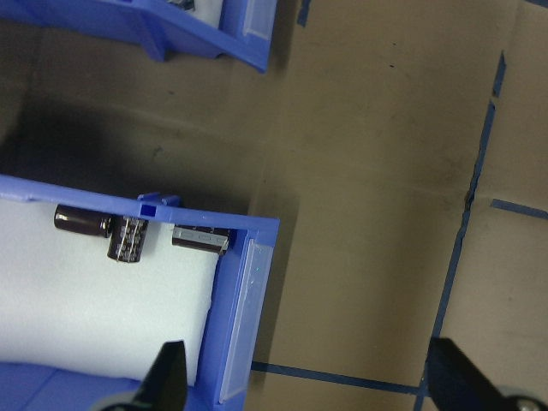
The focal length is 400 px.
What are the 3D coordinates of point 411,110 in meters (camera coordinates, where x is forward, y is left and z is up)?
(0.444, -0.150, 0.106)

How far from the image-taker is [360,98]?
436 mm

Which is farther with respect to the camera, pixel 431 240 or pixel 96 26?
pixel 431 240

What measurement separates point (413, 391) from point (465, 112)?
13.10 inches

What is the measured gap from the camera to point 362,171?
442 millimetres

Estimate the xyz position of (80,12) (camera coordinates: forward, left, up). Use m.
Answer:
(0.326, 0.163, 0.159)

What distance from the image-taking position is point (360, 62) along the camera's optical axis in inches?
17.05

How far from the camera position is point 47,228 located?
0.38m

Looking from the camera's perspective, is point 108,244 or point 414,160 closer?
point 108,244

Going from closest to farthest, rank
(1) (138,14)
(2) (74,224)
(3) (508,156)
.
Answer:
1. (1) (138,14)
2. (2) (74,224)
3. (3) (508,156)

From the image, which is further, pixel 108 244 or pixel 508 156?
pixel 508 156

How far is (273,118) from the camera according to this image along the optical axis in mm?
425

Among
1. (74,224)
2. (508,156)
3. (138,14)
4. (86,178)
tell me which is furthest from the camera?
(508,156)

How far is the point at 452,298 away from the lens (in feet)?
1.53

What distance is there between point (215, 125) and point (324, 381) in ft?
1.03

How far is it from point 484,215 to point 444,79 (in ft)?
0.54

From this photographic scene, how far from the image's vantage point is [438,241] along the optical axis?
18.11 inches

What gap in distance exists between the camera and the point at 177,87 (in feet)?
1.35

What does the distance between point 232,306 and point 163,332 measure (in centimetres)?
8.5

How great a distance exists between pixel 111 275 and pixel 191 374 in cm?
12.8

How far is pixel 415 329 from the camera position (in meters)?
0.47

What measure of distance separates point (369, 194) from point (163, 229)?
0.23m

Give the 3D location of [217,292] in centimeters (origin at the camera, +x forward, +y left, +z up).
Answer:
(40.2, 6.1, -8.9)
